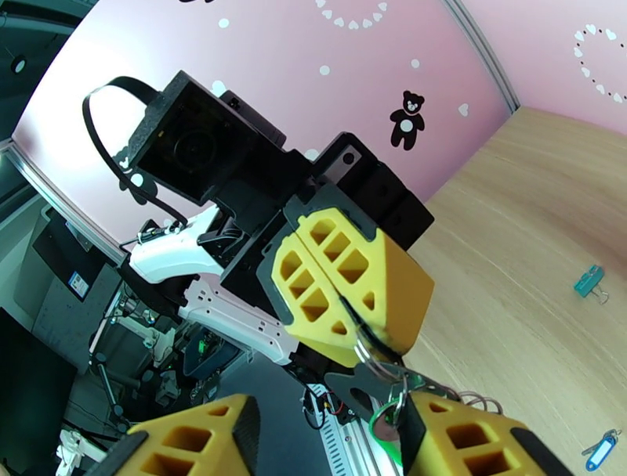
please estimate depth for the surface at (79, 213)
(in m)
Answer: approximately 0.625 meters
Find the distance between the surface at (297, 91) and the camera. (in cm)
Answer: approximately 67.6 centimeters
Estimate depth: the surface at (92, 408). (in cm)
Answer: approximately 235.3 centimeters
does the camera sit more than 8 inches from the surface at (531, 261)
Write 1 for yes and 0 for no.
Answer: 1
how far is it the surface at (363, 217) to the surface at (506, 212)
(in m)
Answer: approximately 0.572 meters
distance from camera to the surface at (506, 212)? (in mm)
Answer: approximately 569 millimeters
